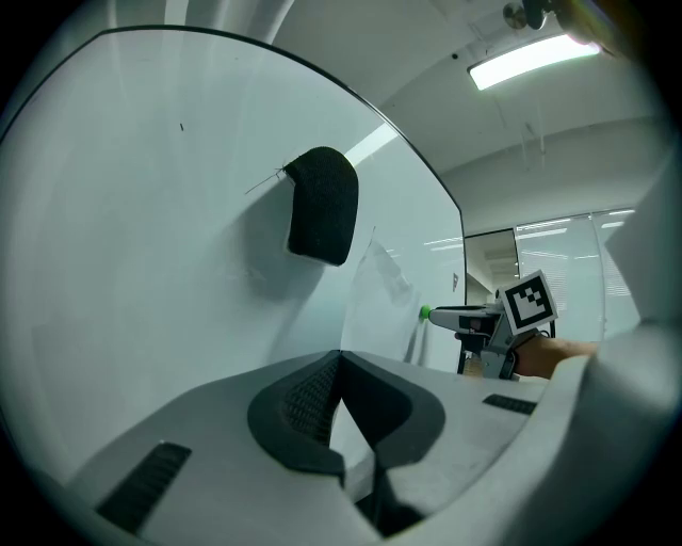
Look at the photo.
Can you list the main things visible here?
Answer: A white board, a black pad, a thin translucent sheet, a gripper, a second device with a square marker and a green tip, a hand, a ceiling light and glass panels.
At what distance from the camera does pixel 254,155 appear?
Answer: 12.2 centimeters.
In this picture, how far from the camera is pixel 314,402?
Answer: 7.1 centimeters.
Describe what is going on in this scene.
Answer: A wide fisheye view looks past a gripper's dark jaws towards a glossy white board with a black, eraser-like pad on it. To the right, a hand holds another gripper-like device carrying a black-and-white square marker, with a green tip near the board. Behind it is a bright room with a ceiling light and glass panels.
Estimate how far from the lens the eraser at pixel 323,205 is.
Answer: 12.0 centimeters.
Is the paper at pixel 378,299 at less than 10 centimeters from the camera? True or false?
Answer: False.
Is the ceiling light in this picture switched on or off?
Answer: On
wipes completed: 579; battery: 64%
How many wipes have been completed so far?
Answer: 579 wipes
